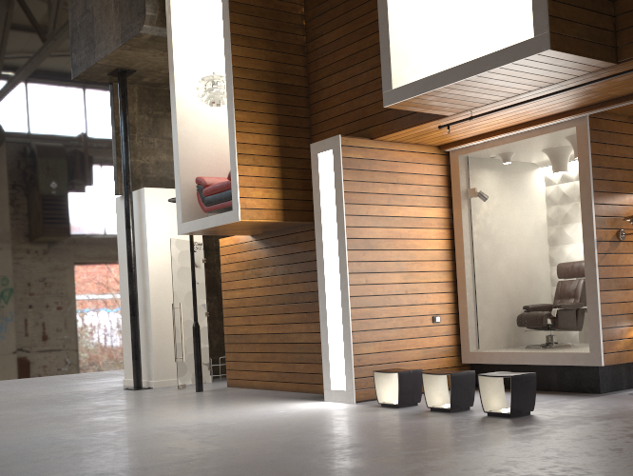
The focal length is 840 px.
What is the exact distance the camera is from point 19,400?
12.3 metres

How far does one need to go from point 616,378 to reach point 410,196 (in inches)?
125

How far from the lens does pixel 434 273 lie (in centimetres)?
1050

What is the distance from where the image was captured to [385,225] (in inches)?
397

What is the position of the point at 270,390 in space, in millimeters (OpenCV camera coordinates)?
(-648, 2145, 11709)

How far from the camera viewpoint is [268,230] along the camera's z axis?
38.2ft

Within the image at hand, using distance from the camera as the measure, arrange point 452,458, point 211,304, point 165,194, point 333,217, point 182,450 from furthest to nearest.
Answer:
1. point 211,304
2. point 165,194
3. point 333,217
4. point 182,450
5. point 452,458

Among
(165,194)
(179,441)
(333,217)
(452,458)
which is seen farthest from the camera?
(165,194)

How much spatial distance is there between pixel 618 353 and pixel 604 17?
3.66 metres

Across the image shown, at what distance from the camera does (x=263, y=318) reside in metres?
11.9

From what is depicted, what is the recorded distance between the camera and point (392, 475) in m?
5.27

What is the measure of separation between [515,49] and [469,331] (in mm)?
4284

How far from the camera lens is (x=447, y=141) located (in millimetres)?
10478

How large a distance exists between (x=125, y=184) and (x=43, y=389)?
153 inches

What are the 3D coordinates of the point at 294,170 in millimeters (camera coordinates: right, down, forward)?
(-287, -849, 10830)

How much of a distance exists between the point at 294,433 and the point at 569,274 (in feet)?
16.6

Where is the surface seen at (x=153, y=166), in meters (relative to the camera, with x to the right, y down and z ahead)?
(-2.79, -1.22, 14.46)

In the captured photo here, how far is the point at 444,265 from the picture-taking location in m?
10.6

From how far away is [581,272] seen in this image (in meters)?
10.6

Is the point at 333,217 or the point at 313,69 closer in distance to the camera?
the point at 333,217

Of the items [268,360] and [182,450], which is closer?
[182,450]

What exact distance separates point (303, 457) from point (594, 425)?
101 inches

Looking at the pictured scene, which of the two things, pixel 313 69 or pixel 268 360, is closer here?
pixel 313 69
